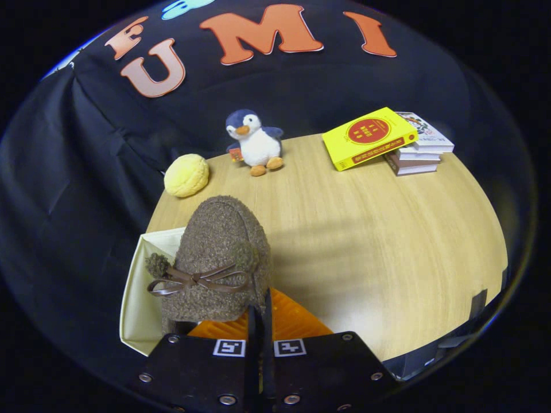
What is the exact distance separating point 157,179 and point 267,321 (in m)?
1.144

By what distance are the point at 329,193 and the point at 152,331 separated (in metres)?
0.546

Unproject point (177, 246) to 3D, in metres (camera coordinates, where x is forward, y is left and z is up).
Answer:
(0.334, 0.197, -0.091)

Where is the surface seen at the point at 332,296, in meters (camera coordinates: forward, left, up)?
(0.306, -0.111, -0.191)

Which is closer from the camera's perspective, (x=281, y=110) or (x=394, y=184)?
(x=394, y=184)

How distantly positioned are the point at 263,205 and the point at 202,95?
1.885 feet

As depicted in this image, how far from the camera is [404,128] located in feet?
1.210

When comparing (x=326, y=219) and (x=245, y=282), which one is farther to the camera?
(x=326, y=219)

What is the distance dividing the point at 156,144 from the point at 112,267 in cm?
79.0

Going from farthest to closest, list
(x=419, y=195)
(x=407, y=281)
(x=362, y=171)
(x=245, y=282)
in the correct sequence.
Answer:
(x=362, y=171) > (x=419, y=195) > (x=407, y=281) > (x=245, y=282)

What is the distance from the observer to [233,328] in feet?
0.271

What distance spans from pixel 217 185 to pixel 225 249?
50.4 cm

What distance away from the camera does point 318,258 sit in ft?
1.180

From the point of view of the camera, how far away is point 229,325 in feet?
0.283

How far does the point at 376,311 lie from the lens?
0.259 m

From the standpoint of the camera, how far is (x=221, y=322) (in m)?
0.089

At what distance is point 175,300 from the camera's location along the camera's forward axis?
9.9cm

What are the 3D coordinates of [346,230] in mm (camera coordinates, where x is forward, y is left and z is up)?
(380, -153, -57)

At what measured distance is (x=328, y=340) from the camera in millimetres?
63

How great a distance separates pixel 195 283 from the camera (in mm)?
107

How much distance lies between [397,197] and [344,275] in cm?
25.1

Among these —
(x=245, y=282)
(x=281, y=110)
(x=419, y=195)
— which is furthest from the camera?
(x=281, y=110)
